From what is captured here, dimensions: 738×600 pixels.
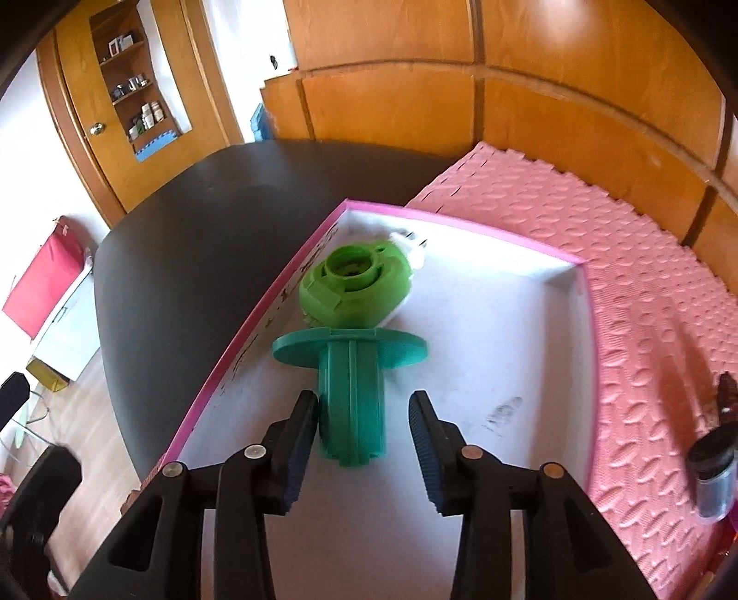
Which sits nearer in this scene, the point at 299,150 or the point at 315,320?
the point at 315,320

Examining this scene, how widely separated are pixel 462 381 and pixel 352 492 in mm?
83

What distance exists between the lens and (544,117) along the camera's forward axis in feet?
0.837

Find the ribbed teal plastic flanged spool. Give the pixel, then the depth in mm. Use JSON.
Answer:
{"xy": [351, 397], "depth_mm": 117}

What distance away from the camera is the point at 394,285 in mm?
152

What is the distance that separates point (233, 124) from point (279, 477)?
6.689ft

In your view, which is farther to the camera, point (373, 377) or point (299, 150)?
point (299, 150)

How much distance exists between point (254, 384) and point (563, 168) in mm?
464

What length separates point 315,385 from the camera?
15.4 centimetres

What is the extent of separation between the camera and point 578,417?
115 millimetres

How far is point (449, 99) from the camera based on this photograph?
0.326m

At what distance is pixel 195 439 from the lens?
0.122 metres

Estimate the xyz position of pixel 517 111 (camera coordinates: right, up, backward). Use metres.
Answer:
(0.220, 0.301, -0.277)

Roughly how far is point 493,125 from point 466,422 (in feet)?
1.377

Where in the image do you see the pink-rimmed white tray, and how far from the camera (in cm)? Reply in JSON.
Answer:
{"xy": [530, 351], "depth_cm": 15.2}

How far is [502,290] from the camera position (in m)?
0.179

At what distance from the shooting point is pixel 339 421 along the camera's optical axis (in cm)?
11.4

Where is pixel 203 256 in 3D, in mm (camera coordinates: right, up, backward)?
(-199, 81, -307)

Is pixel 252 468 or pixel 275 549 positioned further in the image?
pixel 275 549
